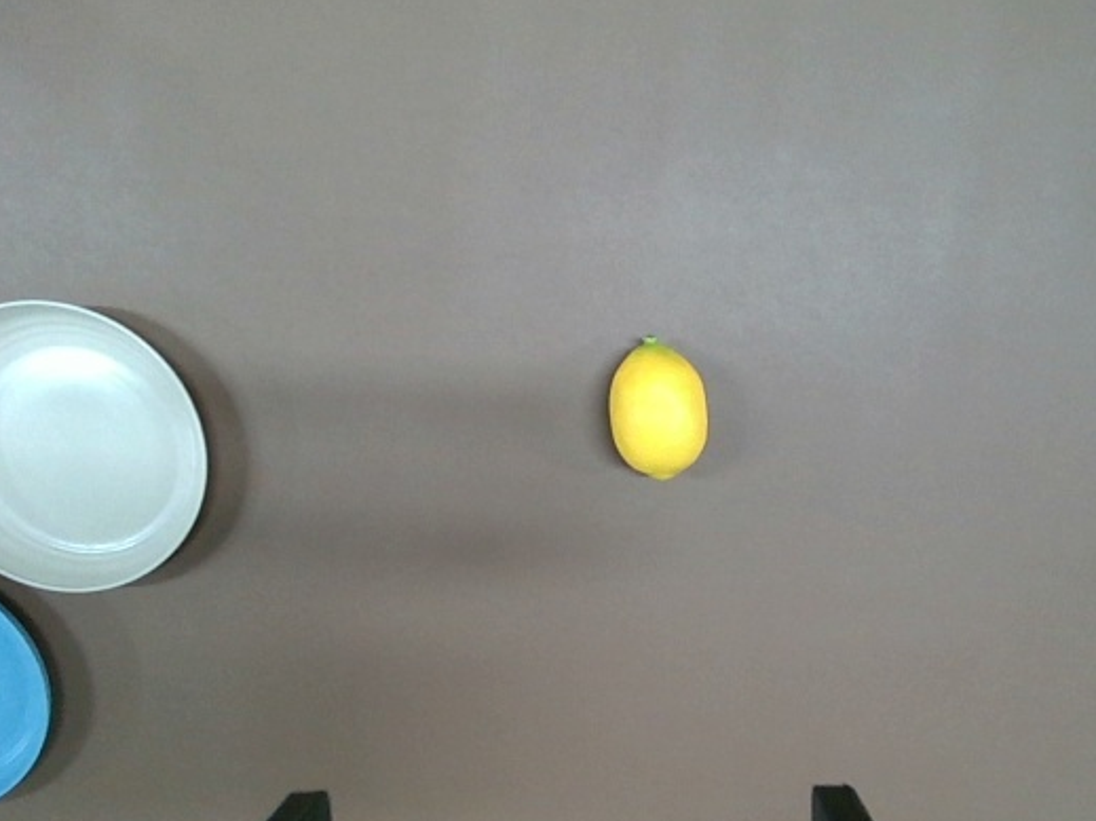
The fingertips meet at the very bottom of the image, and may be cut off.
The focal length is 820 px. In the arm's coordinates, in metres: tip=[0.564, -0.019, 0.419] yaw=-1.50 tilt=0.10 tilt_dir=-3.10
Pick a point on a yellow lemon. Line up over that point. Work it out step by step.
Yellow lemon: at (657, 410)
Spot straight below the gripper: (608, 458)
Error right in the image ≈ 0.033 m
Error up in the image ≈ 0.039 m
Image right, in the arm's axes = (cos(yaw), sin(yaw)) = (cos(-1.50), sin(-1.50)) = (0.071, -0.997)
Image up, in the arm's axes = (-sin(yaw), cos(yaw)) = (0.997, 0.071)
Move = error right × image right + error up × image up = 0.033 × (0.071, -0.997) + 0.039 × (0.997, 0.071) = (0.041, -0.030) m
New position = tip + move = (0.564, -0.019) + (0.041, -0.030) = (0.605, -0.049) m
Length of the move = √(0.041² + (-0.030)²) = 0.051 m
Lined up before the move (within 0.02 m)? 0.051 ≥ 0.02, so no
